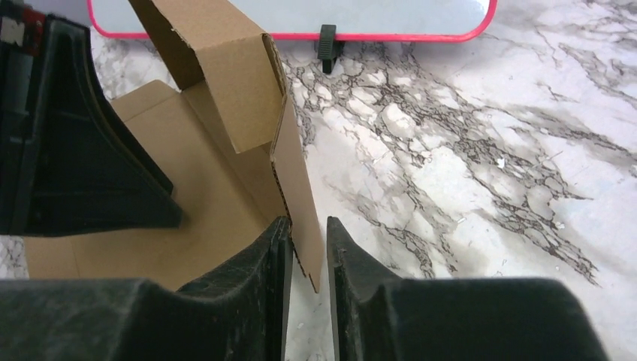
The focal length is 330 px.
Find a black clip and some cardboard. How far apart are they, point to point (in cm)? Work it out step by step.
Black clip: pixel (330, 47), depth ≈ 28.8 cm
Cardboard: pixel (215, 131), depth ≈ 28.4 cm
Offset in the image plane ≈ 12.5 cm
Depth offset = 28.8 - 28.4 = 0.4 cm
Straight-line distance = sqrt(offset in the image plane^2 + depth offset^2) = sqrt(12.5^2 + 0.4^2) = 12.5 cm
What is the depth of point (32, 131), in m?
0.138
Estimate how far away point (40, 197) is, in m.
0.157
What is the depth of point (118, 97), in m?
0.340
